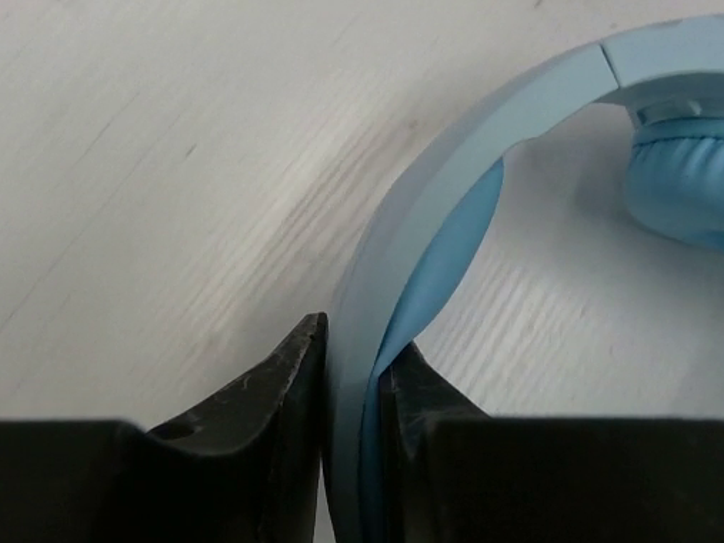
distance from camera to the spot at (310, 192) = 168 mm.
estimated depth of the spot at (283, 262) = 166 mm.
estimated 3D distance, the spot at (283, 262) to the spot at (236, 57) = 63 mm.
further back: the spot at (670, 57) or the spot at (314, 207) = The spot at (314, 207).
